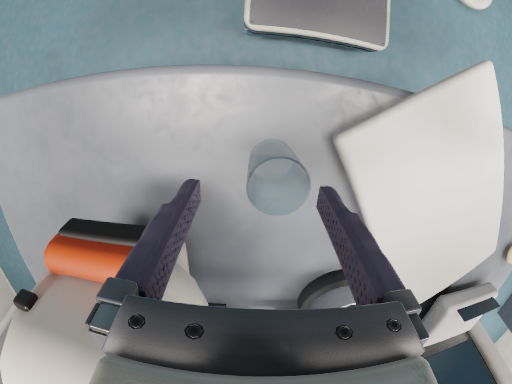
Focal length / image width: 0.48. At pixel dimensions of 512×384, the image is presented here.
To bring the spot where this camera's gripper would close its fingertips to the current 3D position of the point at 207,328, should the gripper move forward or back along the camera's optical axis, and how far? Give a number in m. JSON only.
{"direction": "back", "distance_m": 0.116}

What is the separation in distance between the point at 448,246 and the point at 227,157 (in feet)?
1.503

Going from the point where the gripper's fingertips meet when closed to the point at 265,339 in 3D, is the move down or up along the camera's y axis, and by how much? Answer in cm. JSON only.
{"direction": "down", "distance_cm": 3.4}

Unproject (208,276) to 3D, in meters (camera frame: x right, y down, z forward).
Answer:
(-0.085, 0.151, 0.419)

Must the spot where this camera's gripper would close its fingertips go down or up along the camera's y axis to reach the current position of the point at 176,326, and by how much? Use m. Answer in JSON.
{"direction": "down", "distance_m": 0.032}

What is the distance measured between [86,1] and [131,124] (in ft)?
3.888

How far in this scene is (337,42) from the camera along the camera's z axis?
0.787 metres

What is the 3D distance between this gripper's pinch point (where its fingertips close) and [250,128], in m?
0.165

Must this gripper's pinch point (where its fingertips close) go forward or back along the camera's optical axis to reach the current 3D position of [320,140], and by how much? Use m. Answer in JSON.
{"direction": "forward", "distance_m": 0.151}

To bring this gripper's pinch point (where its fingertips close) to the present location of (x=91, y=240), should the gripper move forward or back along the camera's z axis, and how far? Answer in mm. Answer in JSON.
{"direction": "forward", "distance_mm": 21}

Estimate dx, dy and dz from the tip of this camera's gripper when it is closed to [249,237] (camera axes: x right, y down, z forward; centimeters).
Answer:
(-1.3, 7.0, 21.5)

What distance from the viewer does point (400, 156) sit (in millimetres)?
303

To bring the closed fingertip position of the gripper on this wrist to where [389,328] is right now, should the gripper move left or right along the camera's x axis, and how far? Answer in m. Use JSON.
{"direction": "right", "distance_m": 0.033}

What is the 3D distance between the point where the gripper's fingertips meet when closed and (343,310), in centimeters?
11.6

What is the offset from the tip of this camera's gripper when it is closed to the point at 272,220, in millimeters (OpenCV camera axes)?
(22, 42, 202)

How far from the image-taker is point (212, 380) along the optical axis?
4.0 cm

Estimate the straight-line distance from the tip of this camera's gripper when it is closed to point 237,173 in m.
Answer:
0.173

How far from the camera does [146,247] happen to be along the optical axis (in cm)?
9.3

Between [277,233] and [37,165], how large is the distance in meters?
0.442

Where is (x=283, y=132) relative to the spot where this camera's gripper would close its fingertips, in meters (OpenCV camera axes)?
(0.033, -0.078, 0.145)
